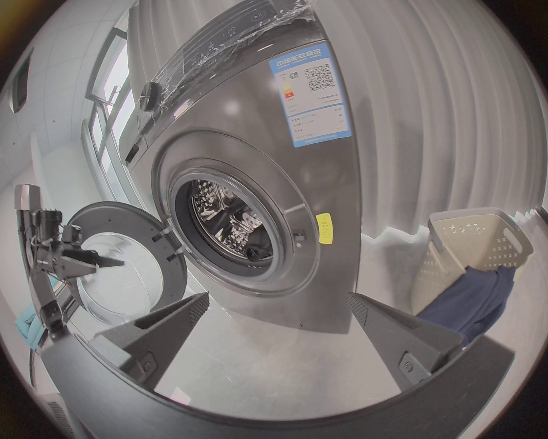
1. The spot at (148, 267) vs the spot at (214, 311), which is nearer the lens?
The spot at (148, 267)
2. From the camera, how far is the spot at (322, 239) in inches?
8.7 in
3. Roughly how far is the spot at (148, 267) from the spot at (280, 126) in the actual scene in inches?
19.0 in
4. Determine whether the spot at (270, 83) is positioned at a distance of less than 12 in from the camera. True or false?
True
5. From the camera's viewpoint, is the spot at (330, 301) closer in than the spot at (280, 126)? True or false?
False
6. Could you work out the distance between the spot at (174, 264) and the spot at (330, 301) in inches?
18.0 in
7. Depth reading at the spot at (174, 264) in inches?
15.7 in
8. Between the spot at (270, 83) and the spot at (214, 311), how far is it in inches?
34.4 in
